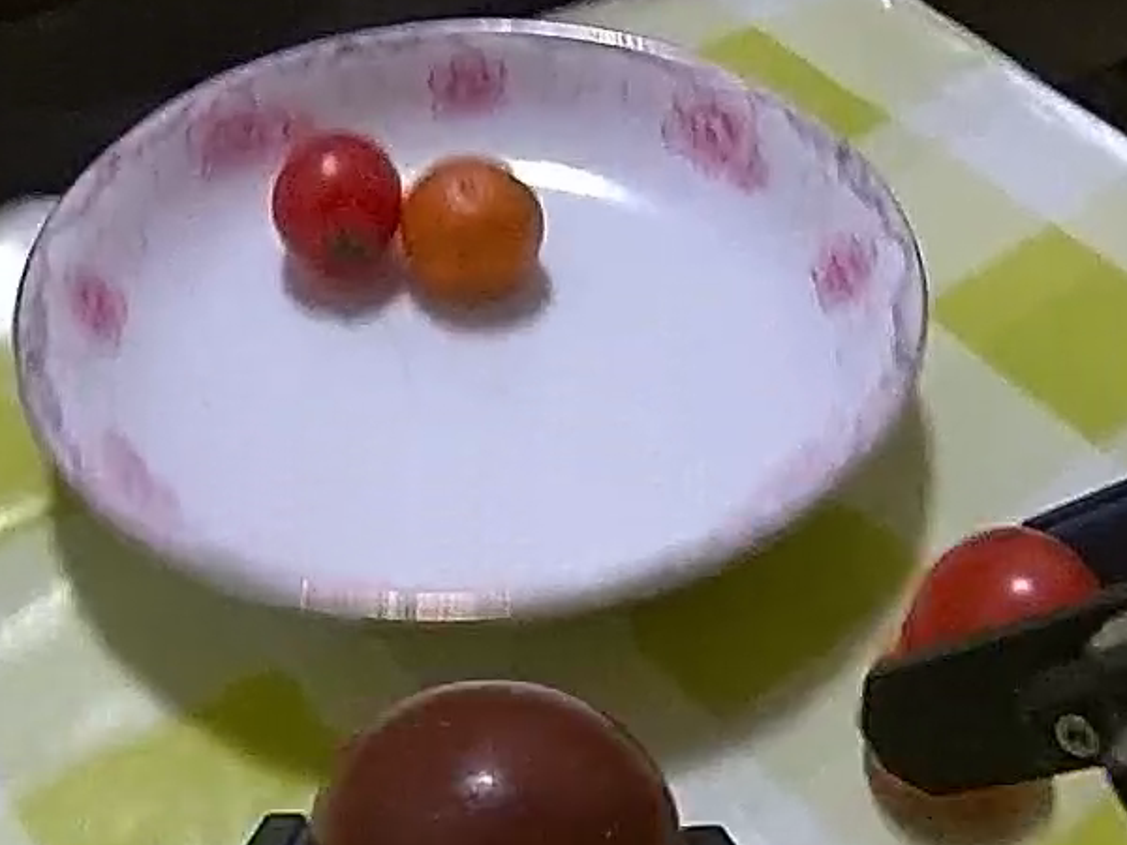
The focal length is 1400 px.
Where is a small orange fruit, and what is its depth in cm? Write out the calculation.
Pixel: (476, 220)
Edges: (471, 158), (471, 303)
Span in the image = 303 - 158 = 145 px
Physical span ≈ 3.2 cm
Depth = focal length · physical span / span in the image = 1400 · 3.2 / 145 = 30.9 cm
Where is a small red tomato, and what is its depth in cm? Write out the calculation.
Pixel: (340, 194)
Edges: (306, 266), (369, 140)
Span in the image = √((369 - 306)² + (266 - 140)²) = 141 px
Physical span ≈ 3.2 cm
Depth = focal length · physical span / span in the image = 1400 · 3.2 / 141 = 31.8 cm
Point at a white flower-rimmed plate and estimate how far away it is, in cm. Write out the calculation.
Pixel: (716, 348)
Edges: (15, 321), (925, 321)
Span in the image = 925 - 15 = 910 px
Physical span ≈ 18.0 cm
Depth = focal length · physical span / span in the image = 1400 · 18.0 / 910 = 27.7 cm
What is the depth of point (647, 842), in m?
0.143
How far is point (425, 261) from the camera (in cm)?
29.9
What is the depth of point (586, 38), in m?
0.330
